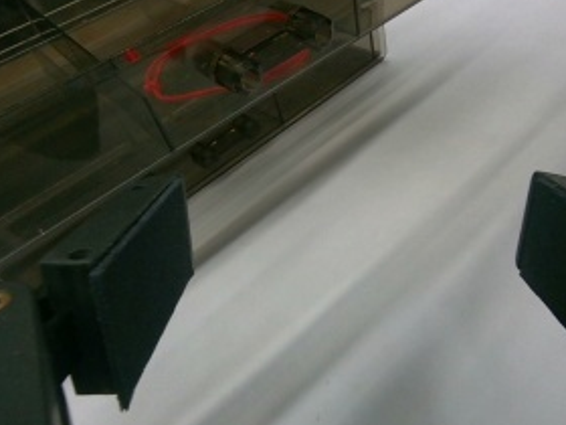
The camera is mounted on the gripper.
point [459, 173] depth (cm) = 18.5
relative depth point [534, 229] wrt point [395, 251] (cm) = -7.0
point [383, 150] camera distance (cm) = 20.8
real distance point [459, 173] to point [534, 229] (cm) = 9.3
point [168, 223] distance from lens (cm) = 9.2
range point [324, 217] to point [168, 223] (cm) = 10.5
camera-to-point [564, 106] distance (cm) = 19.6
